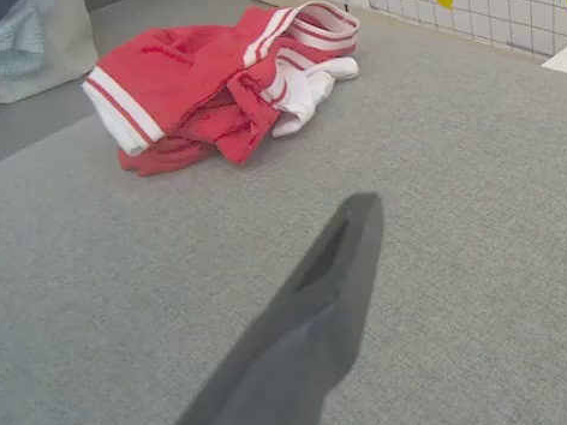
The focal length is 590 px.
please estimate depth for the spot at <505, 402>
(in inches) 9.2
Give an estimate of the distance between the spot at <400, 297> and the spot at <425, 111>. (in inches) 7.0
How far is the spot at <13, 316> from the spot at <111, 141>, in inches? 6.7
